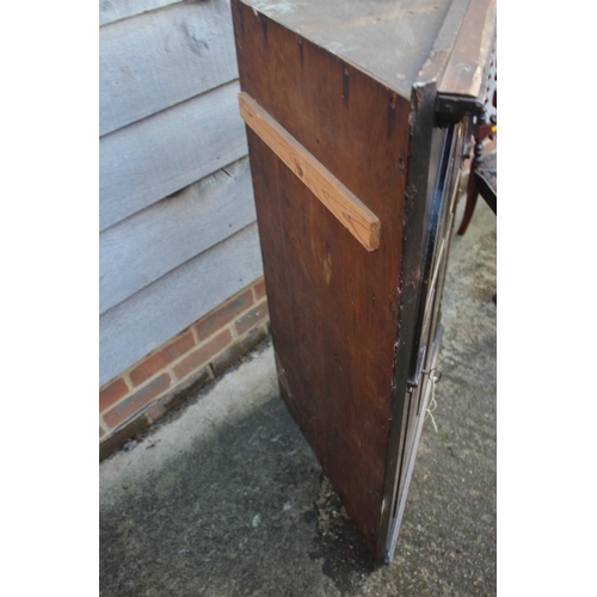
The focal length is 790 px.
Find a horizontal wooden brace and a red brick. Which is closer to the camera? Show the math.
Horizontal wooden brace: pixel (313, 174), depth ≈ 138.5 cm
Red brick: pixel (136, 401), depth ≈ 204.1 cm
Comparison: 138.5 < 204.1
Closer: horizontal wooden brace
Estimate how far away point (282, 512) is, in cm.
190.3
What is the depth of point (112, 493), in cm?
196.8
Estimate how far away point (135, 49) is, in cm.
159.9
